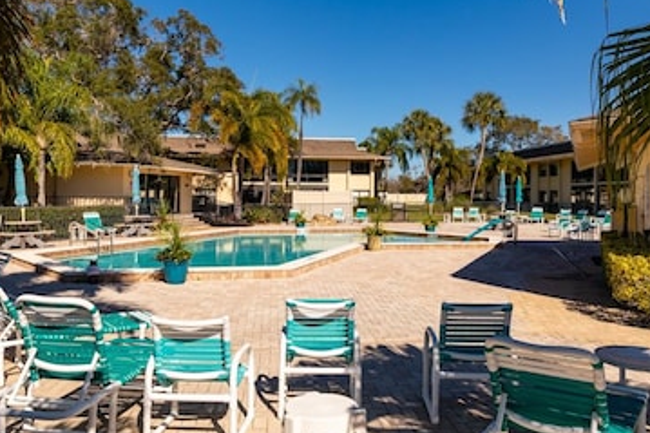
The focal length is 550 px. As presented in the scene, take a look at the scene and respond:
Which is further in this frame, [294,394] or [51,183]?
[51,183]

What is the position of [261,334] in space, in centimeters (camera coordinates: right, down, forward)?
(-90, 166, 797)

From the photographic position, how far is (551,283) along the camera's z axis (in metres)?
12.4

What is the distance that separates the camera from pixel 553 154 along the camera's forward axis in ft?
157

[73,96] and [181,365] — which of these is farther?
[73,96]

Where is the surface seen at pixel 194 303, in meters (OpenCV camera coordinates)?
(-2.37, 1.57, 10.16)

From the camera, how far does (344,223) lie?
115 feet

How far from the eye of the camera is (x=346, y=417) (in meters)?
3.55

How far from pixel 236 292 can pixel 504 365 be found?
826 centimetres

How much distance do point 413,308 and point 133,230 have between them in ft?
55.3

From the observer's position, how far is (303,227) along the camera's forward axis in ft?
97.5

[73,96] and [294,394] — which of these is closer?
[294,394]

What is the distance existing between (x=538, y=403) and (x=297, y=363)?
12.3ft

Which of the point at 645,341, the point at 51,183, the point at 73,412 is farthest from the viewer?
the point at 51,183

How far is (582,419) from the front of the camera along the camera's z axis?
11.2 feet

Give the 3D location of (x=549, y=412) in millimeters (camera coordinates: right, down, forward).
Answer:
(1411, 1222, 3530)

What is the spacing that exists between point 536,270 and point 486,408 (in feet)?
33.5

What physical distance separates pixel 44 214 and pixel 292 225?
14.2m

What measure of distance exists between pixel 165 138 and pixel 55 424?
1645 inches

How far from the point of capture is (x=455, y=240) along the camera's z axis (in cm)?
2343

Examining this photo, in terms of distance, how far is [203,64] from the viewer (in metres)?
41.2

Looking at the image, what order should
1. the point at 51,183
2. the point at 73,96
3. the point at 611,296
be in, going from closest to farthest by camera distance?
the point at 611,296 < the point at 73,96 < the point at 51,183

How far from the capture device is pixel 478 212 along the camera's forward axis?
3755 centimetres
